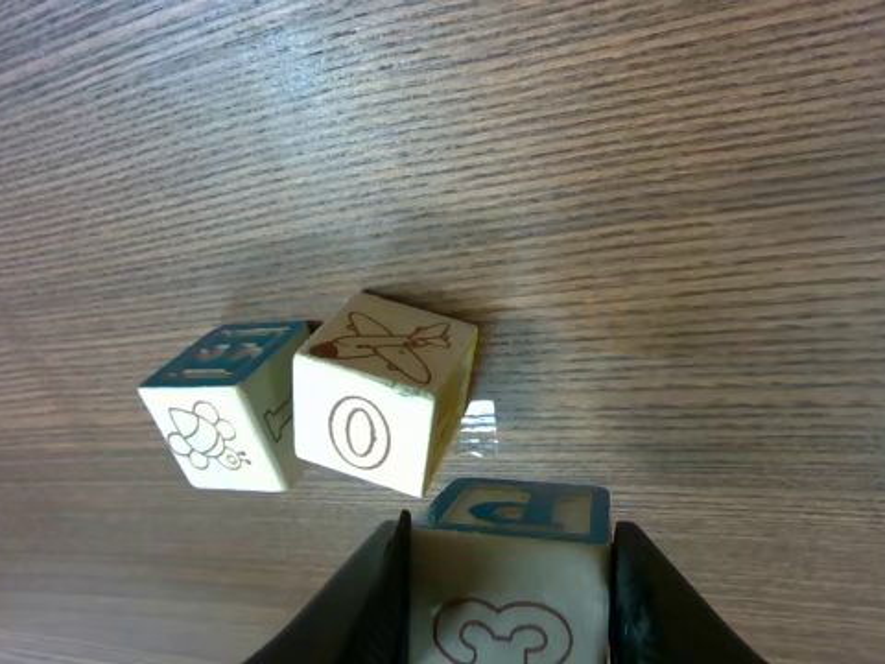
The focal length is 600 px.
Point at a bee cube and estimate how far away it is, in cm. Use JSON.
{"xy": [214, 397], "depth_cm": 12.9}
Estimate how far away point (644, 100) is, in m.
0.107
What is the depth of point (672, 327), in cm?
12.7
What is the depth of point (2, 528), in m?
0.250
